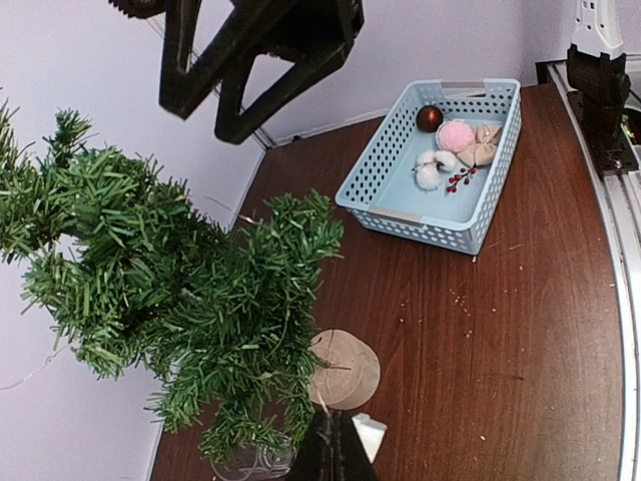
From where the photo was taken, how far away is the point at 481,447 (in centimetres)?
29.3

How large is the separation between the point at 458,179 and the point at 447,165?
28 mm

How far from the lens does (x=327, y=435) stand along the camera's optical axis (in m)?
0.077

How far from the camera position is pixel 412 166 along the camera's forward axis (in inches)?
21.70

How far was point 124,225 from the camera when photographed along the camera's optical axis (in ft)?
0.524

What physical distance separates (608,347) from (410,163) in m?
0.418

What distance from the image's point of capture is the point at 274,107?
15.7cm

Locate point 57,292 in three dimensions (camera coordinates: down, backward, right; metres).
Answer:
(0.022, -0.137, -0.143)

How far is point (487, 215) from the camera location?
40.4cm

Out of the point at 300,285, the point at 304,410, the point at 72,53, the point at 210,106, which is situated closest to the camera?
the point at 304,410

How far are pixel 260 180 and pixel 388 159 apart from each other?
0.362 m

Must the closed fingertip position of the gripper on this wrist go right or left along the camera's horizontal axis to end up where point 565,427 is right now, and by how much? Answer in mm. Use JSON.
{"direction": "right", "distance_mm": 241}

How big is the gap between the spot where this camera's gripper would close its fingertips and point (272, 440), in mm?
143

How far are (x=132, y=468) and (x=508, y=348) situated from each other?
0.685 meters

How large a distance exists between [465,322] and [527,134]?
32.9cm

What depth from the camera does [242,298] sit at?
214 mm

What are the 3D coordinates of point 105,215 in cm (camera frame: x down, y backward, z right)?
(-1.9, -15.2, -11.9)

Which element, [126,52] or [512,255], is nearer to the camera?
[512,255]

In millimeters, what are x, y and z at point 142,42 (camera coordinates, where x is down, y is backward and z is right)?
(-466, -576, -417)

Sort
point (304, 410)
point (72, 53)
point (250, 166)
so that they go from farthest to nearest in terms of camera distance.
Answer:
point (250, 166) > point (72, 53) > point (304, 410)

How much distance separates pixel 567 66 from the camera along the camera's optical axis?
328 millimetres

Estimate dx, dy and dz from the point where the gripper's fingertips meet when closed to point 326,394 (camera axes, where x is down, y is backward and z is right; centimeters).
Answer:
(11.3, -27.4, -0.5)

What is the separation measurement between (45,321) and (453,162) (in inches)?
28.00

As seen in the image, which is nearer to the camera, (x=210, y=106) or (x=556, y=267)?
(x=556, y=267)

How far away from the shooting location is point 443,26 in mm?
520

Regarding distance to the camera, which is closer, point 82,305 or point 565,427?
point 82,305

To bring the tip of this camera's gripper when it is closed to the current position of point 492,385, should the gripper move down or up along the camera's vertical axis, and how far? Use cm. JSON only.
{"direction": "down", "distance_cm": 9.5}
